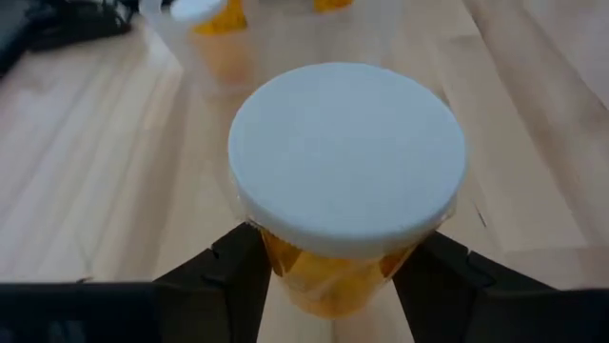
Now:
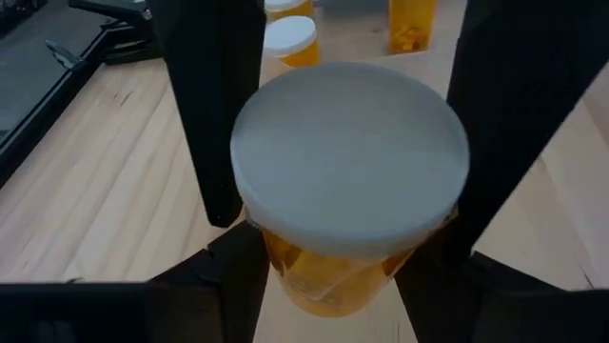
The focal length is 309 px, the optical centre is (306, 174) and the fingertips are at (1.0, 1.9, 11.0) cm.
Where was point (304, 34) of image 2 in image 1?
[215, 2]
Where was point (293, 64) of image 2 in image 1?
[210, 31]
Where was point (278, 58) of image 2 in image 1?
[193, 29]
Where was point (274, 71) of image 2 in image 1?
[193, 42]
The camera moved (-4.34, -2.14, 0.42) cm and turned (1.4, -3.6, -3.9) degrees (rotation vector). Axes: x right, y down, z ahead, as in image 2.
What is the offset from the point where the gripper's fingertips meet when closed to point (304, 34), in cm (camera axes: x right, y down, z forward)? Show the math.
In image 1: (215, 2)
Lens distortion: small
Corrected for the turn = (215, 2) rotated by (-1.4, 3.6, 3.9) degrees = (248, 9)
Shift in x = 248 - 304 = -56 px
Pixels from centre = 248 - 306 = -58 px
Depth = (focal length * move right - pixels from centre * move ahead) / shift = (309 * (-4.34) - (-58) * 0.42) / (-56) = (-1341.06 - (-24.36)) / (-56) = -1316.7 / (-56) = 23.5 cm
Right of the camera = (x - centre x) * depth / focal length = (304 - 306) * 23.5 / 309 = -0.2 cm
Down from the camera = (y - centre y) * depth / focal length = (34 - 174) * 23.5 / 309 = -10.6 cm
Offset = (right, down, depth) - fingertips = (-0.2, -10.6, 23.5) - (1.0, 1.9, 11.0) = (-1.2, -12.5, 12.5) cm
Between the fingers? no
